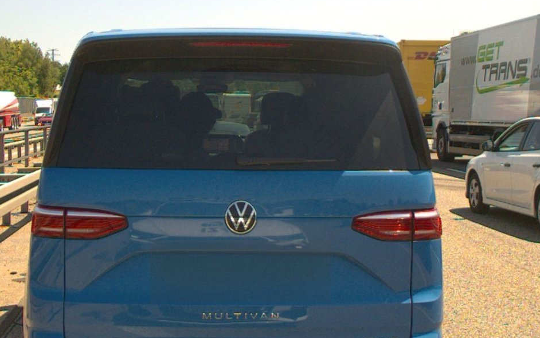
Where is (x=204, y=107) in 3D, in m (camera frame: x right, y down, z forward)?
(-0.27, -0.25, 3.84)

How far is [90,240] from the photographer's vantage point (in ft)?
12.5

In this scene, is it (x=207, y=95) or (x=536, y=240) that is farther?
(x=536, y=240)

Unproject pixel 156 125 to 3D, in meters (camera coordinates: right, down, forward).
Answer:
(-0.48, -0.17, 3.90)

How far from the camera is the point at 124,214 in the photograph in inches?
147

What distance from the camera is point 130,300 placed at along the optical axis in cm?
382

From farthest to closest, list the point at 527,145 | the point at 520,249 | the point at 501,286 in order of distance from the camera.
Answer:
the point at 527,145, the point at 520,249, the point at 501,286

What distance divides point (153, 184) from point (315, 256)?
72cm

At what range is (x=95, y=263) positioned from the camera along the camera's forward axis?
378cm

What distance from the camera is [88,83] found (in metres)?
3.86

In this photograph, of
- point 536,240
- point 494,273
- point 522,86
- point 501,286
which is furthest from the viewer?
point 522,86

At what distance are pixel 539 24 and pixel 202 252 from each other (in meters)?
19.3

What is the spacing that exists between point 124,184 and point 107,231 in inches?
7.7

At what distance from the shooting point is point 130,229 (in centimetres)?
368

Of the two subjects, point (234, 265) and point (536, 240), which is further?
point (536, 240)

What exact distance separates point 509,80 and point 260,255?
2063 cm

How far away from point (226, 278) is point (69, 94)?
98 centimetres

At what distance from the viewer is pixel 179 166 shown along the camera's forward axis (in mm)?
3825

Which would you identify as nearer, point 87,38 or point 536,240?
point 87,38

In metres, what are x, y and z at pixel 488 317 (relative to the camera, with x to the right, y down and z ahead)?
(1.65, 1.06, 7.21)

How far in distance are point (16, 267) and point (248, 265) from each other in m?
5.11

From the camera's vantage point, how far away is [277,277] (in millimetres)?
3798

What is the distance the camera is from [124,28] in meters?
4.10
